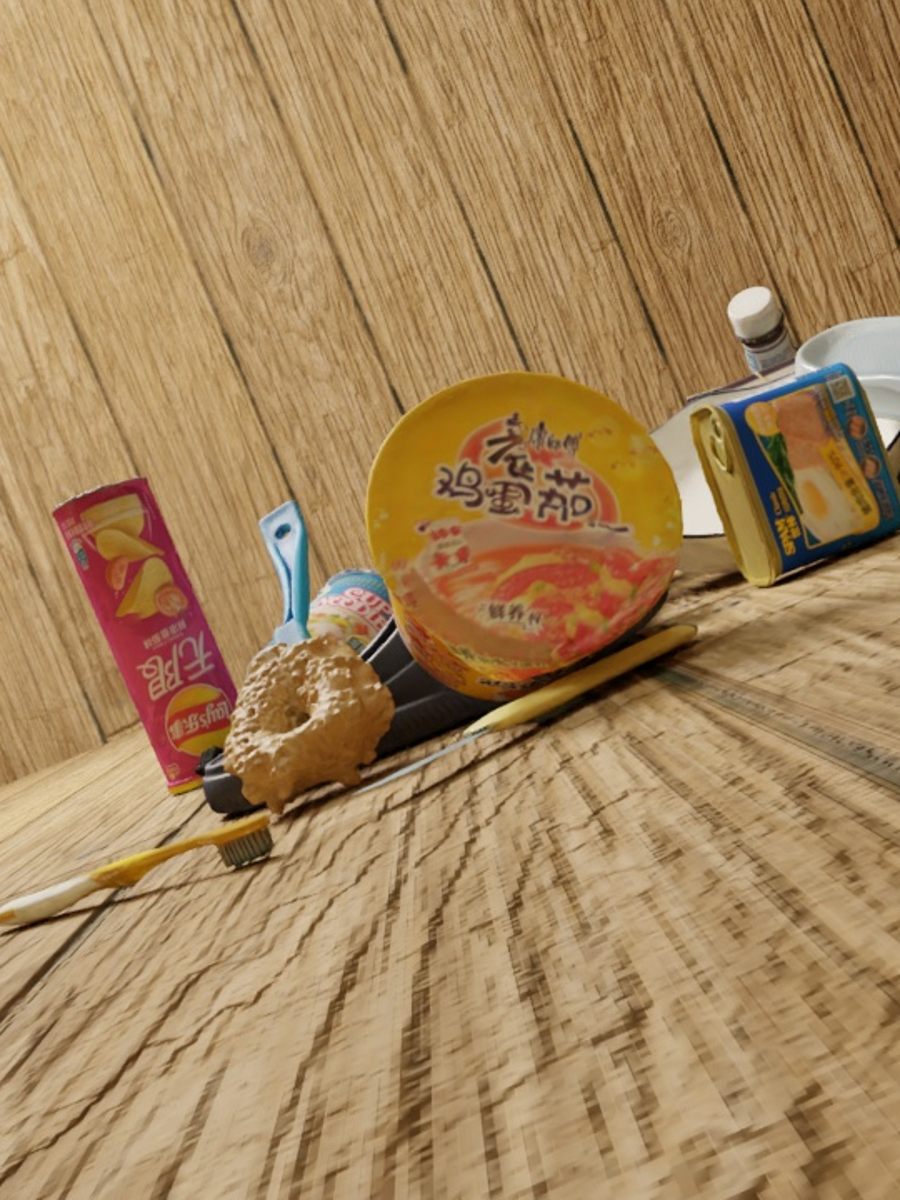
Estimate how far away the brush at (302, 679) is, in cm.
77.0
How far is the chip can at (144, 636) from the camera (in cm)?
104.9
